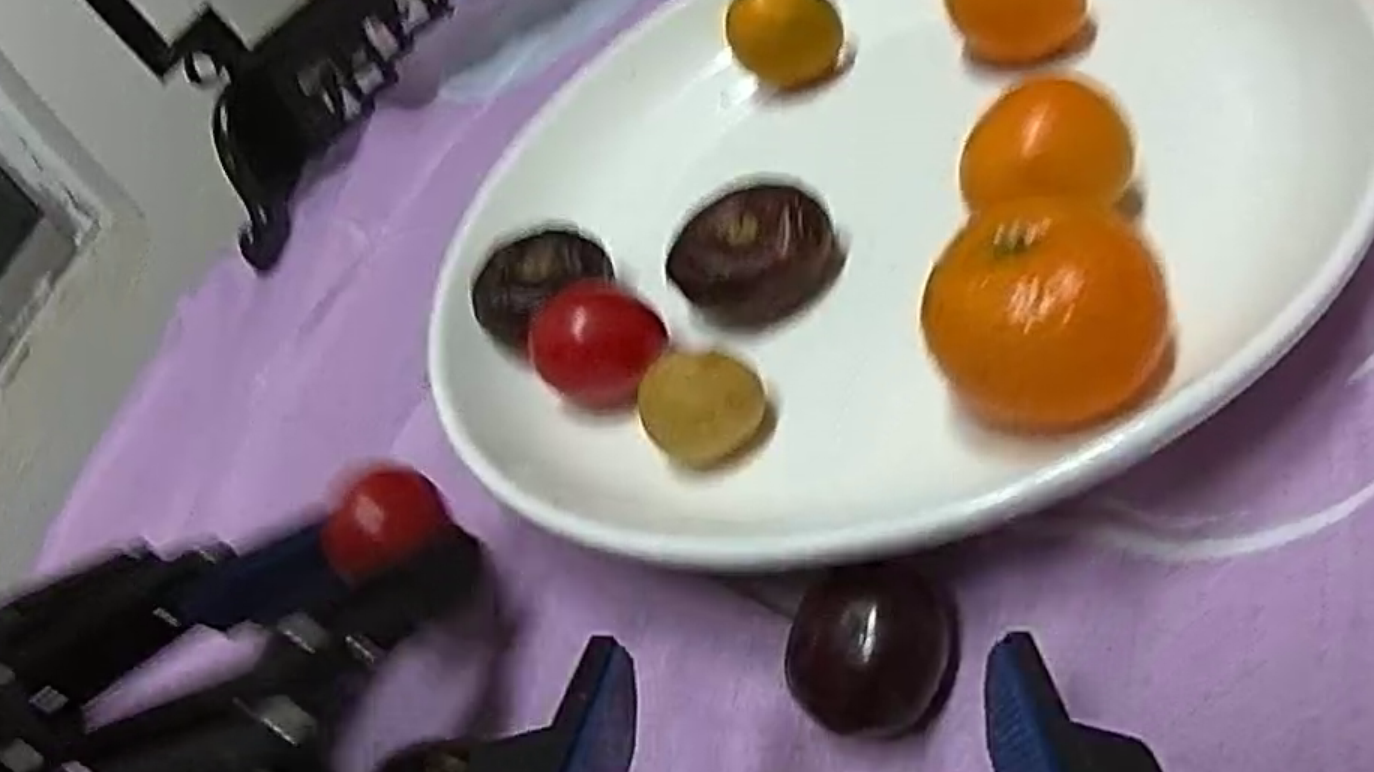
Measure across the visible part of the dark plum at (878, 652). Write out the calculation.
Physical span ≈ 2.9 cm
Edges: (785, 652), (960, 652)
Span in pixels = 960 − 785 = 175 px
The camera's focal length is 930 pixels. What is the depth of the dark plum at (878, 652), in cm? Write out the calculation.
Depth = focal length × physical span ÷ span in pixels = 930 × 2.9 ÷ 175 = 15.4 cm
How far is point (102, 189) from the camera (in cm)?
101.9
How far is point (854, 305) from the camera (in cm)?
21.5
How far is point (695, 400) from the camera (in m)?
0.187
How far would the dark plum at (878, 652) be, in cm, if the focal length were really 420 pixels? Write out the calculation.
Depth = focal length × physical span ÷ span in pixels = 420 × 2.9 ÷ 175 = 7.0 cm
